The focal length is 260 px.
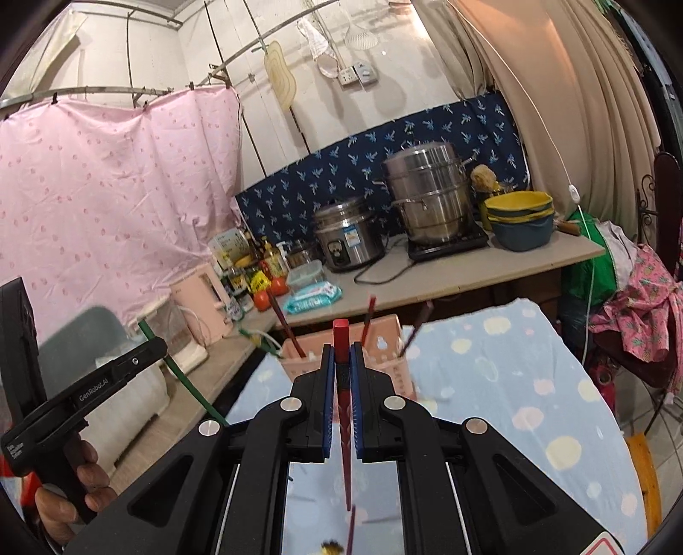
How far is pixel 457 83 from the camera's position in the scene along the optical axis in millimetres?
881

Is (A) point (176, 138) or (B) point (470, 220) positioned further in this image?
(A) point (176, 138)

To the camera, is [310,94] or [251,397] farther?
[310,94]

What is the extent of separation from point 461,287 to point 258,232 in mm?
1134

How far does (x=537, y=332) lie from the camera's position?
40.5 cm

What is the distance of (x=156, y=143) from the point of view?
848 mm

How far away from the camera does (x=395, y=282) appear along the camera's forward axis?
0.796 m

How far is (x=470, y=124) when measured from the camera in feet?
2.913

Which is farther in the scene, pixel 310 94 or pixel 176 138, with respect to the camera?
pixel 310 94

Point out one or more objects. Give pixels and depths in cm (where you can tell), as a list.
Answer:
- red chopstick [341,337]: 11.3 cm
- pink utensil basket [386,341]: 40.9 cm
- dark chopstick [351,530]
- blue spotted cloth [512,384]: 33.5 cm

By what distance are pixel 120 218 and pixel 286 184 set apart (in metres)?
0.804

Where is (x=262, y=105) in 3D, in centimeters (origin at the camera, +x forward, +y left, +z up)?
(115.3, 44.4, 99.7)

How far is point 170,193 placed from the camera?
0.939 metres

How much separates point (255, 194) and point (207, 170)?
0.307 m

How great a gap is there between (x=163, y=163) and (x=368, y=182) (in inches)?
37.83

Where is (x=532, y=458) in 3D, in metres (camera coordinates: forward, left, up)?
(0.213, -0.236, -0.214)

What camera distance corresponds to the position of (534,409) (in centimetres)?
27.5

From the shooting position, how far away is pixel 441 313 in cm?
79.1
